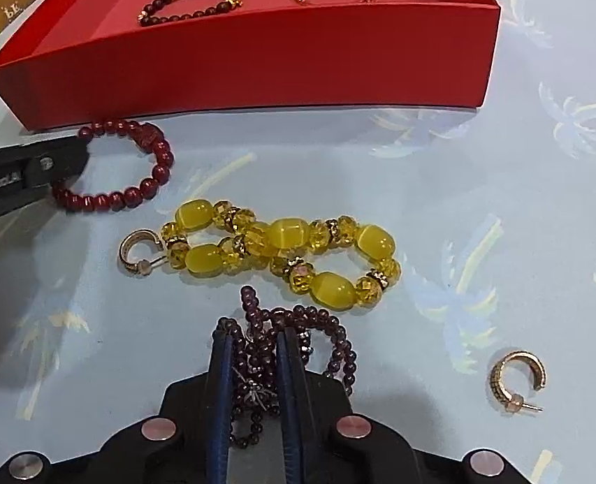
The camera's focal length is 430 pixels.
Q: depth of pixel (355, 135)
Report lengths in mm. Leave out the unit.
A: 173
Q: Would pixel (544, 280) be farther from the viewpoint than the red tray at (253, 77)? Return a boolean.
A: False
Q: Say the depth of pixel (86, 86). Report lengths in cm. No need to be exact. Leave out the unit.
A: 18
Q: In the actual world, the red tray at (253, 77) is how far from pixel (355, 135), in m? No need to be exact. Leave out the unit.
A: 0.05
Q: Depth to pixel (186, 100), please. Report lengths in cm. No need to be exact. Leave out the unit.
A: 18
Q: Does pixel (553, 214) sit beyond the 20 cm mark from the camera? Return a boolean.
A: False
